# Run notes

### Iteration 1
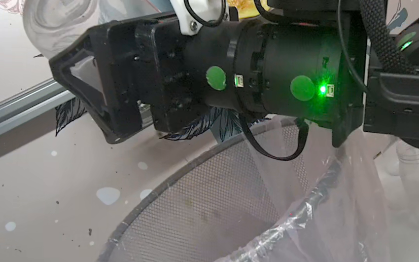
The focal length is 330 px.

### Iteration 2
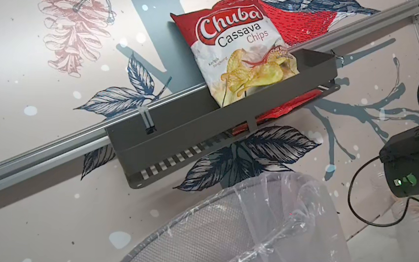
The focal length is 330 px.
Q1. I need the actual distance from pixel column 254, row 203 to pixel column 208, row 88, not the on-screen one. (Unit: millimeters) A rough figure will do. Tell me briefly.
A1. roughly 247 mm

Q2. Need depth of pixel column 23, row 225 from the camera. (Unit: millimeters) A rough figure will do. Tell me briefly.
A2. About 629 mm.

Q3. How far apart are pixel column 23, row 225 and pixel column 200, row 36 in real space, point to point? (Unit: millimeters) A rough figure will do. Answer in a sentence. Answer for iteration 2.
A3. They're about 413 mm apart.

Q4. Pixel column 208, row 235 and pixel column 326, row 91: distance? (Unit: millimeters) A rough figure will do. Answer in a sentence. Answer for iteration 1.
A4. That's roughly 277 mm.

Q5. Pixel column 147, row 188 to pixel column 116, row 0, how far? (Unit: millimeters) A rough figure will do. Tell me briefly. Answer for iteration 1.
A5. Somewhere around 410 mm.

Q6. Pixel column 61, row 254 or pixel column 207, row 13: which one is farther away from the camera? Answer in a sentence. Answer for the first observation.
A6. Pixel column 61, row 254 is the more distant one.

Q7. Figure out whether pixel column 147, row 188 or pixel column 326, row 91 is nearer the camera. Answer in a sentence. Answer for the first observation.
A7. Pixel column 326, row 91 sits closer.

